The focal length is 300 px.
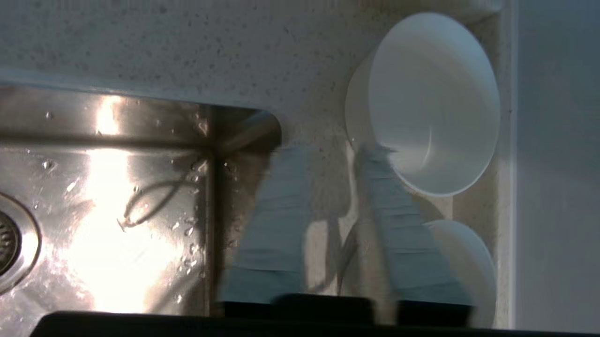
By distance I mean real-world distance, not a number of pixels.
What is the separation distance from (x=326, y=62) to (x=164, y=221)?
29.9 cm

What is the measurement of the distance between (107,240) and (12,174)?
4.72 inches

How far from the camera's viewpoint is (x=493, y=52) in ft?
0.851

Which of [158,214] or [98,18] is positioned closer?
[98,18]

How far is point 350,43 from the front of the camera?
0.245m

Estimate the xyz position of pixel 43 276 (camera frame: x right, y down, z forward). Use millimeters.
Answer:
(-299, 124, 346)

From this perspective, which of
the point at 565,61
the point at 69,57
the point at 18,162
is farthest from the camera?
the point at 18,162

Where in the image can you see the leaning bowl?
[431, 102]

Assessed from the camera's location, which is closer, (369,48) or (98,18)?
(98,18)

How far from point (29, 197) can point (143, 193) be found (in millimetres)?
115

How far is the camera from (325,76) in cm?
23.6

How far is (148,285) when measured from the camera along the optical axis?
39.2 cm

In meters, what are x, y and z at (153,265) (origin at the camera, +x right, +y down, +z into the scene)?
(-0.194, 0.126, 0.393)

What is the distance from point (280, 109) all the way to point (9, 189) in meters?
0.332

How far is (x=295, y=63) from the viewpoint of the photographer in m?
0.225

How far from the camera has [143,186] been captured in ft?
1.263

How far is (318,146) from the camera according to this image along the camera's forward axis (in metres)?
0.235

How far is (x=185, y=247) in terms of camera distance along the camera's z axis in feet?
1.348
